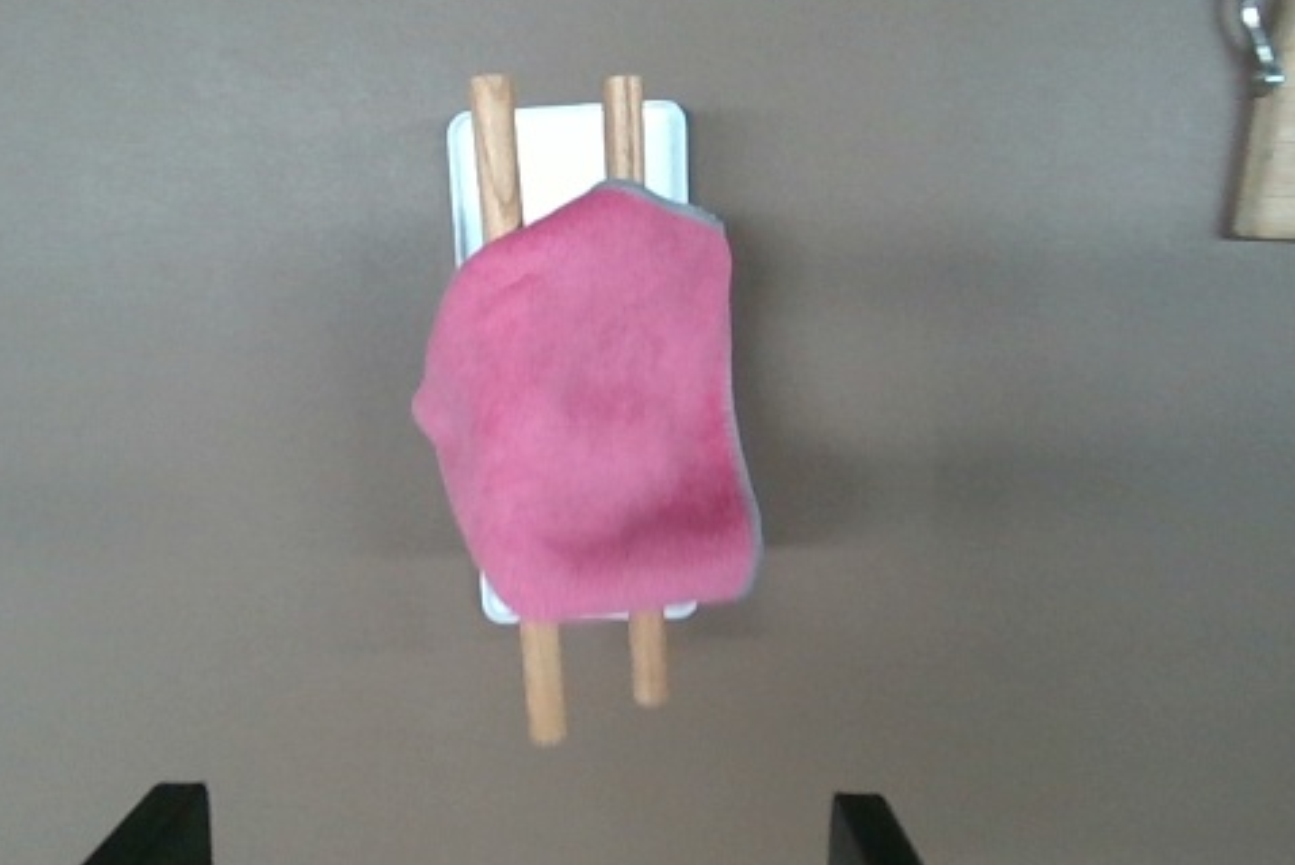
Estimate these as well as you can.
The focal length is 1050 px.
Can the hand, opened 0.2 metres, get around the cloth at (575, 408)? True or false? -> True
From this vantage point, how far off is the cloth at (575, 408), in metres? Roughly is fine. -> 0.37 metres
